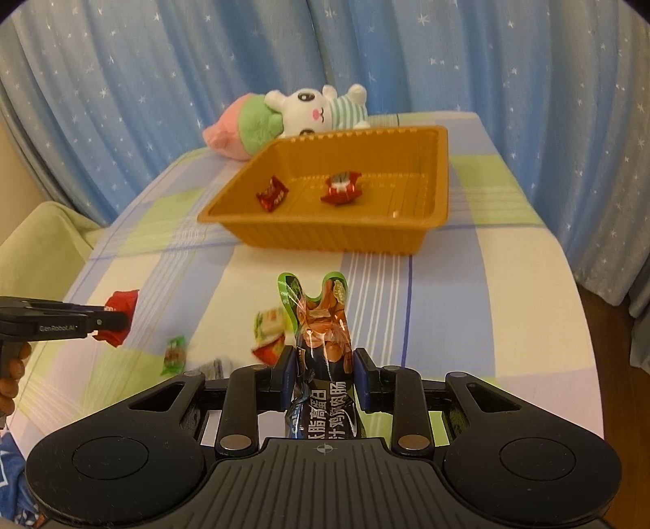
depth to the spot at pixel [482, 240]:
29 cm
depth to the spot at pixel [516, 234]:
29 cm
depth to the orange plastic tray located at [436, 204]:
25 cm
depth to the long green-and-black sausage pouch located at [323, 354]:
13 cm
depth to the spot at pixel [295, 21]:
48 cm
